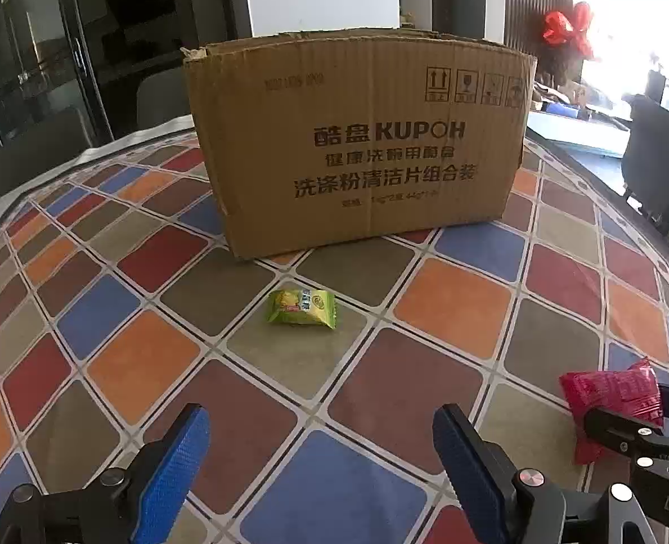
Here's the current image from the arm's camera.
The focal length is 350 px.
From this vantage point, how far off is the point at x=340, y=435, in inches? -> Looks like 6.2 inches.
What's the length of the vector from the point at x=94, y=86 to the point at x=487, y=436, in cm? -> About 173.4 centimetres, straight-line.
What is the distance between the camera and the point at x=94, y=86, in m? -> The depth is 1.092 metres.
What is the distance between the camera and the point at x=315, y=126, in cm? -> That's 19.2 centimetres.
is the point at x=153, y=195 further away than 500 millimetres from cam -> No
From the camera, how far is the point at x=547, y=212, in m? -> Somewhere near 0.299 metres.
